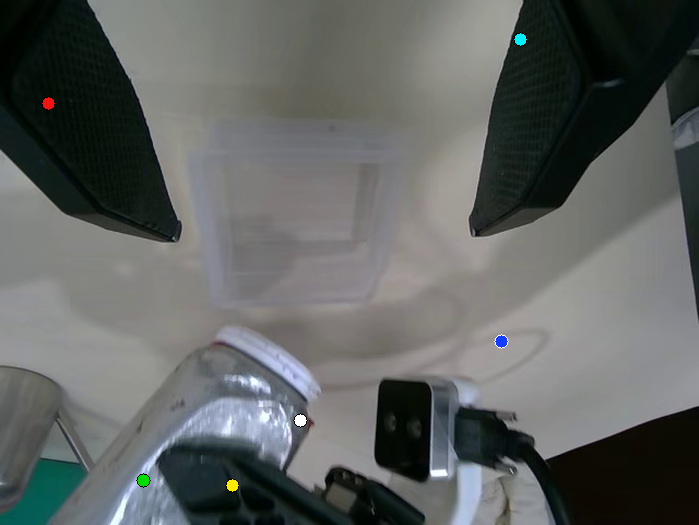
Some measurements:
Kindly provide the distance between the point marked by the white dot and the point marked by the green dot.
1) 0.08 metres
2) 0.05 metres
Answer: 2
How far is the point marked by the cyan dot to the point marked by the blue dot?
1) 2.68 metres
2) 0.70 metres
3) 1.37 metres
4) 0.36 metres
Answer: 4
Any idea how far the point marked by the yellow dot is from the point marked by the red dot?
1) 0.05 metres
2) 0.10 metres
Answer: 2
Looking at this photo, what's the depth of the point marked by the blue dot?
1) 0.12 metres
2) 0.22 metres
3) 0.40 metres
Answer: 3
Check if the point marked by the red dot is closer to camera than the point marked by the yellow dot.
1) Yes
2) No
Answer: 1
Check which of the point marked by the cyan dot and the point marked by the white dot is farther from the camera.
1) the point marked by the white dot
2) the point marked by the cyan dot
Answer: 1
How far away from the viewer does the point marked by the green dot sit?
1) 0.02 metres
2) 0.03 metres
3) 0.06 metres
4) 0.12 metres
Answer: 4
